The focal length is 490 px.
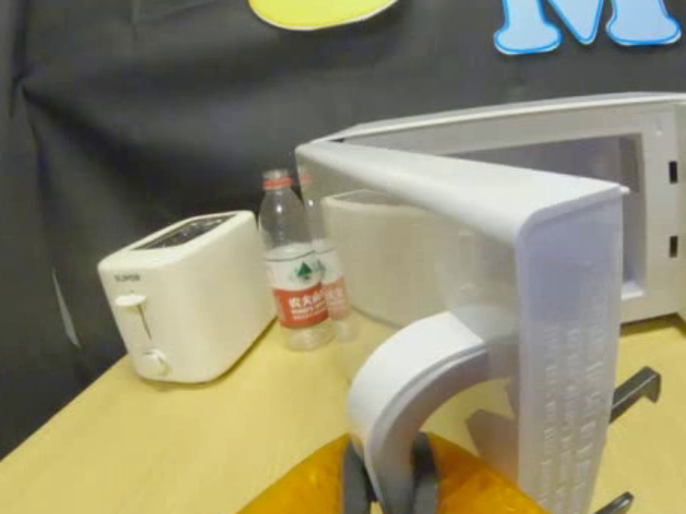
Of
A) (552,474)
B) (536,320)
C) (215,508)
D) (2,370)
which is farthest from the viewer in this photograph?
(2,370)

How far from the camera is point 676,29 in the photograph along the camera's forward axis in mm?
634

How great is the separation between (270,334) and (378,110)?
17.63 inches

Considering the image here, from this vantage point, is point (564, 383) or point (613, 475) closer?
point (564, 383)

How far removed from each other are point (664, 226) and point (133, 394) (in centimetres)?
64.7

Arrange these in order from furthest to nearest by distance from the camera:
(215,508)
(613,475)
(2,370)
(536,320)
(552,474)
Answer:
(2,370) > (215,508) > (613,475) > (552,474) > (536,320)

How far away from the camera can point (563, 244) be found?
0.097 m

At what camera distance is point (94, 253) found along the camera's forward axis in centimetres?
92.4

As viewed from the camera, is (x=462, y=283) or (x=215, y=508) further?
(x=215, y=508)

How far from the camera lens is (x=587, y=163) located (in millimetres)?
433

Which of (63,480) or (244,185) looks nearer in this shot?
(63,480)

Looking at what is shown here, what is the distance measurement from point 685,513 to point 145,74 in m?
1.029

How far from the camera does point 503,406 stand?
0.116 metres

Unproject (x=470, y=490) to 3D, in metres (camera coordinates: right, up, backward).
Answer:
(0.030, -0.068, -0.106)

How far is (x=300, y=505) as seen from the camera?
10.3 centimetres

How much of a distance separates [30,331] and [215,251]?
54.1cm

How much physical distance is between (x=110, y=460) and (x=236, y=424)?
14.6 centimetres

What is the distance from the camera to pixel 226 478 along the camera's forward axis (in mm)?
379

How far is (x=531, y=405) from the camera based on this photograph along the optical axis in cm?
10.8

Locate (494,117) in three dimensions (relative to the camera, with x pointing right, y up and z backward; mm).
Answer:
(131, 137, -388)

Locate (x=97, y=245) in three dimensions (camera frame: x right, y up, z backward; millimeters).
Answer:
(-517, 17, -917)

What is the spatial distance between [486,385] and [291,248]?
48.3 centimetres

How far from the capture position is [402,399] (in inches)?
4.65
